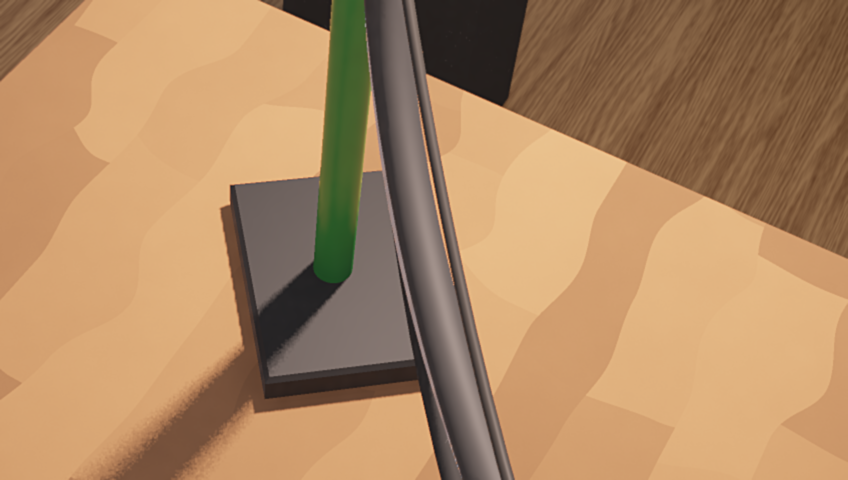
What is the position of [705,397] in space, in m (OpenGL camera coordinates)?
(0.119, -0.066, -0.640)

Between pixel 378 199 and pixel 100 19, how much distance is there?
0.597 feet

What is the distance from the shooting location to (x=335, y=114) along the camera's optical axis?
1.843 feet

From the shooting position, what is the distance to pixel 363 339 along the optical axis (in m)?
0.623

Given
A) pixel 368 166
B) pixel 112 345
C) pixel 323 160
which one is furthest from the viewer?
pixel 368 166

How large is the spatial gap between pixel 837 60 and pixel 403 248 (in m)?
1.807

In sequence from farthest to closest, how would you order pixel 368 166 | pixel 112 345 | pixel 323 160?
pixel 368 166 → pixel 112 345 → pixel 323 160

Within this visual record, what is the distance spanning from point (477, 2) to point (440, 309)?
1281 millimetres

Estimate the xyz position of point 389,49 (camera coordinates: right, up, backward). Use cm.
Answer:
(-1.1, 5.9, -47.3)

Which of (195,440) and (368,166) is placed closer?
(195,440)

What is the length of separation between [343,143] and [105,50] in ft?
0.689

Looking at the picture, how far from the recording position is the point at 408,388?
2.060 ft

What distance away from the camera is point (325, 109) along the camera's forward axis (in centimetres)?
56.7

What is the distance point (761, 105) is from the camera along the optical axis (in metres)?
2.074

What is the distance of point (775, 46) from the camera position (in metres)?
2.153

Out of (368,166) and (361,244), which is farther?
(368,166)

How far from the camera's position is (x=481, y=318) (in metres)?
0.654

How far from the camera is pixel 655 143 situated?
2009 millimetres

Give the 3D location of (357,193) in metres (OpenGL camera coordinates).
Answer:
(-0.026, 0.018, -0.600)

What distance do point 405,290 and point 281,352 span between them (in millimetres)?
147

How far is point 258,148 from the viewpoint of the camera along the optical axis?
0.703 m

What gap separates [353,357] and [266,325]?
1.52 inches
